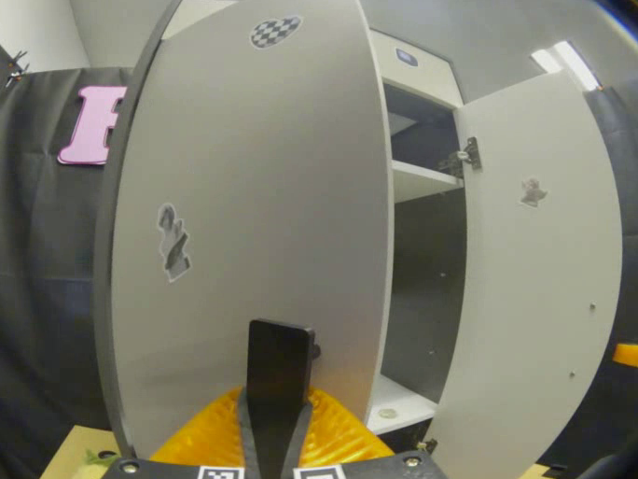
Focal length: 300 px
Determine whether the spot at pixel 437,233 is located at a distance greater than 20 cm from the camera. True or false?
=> true
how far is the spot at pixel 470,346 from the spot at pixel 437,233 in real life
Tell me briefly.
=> Close to 22 cm.
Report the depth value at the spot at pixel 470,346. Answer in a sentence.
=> I'd estimate 39 cm.
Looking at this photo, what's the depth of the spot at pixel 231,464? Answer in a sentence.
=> Its depth is about 7 cm.
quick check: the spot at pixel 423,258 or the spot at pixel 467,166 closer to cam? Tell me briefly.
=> The spot at pixel 467,166, by the look of it.
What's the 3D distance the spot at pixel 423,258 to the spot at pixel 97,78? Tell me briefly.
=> Roughly 111 cm.
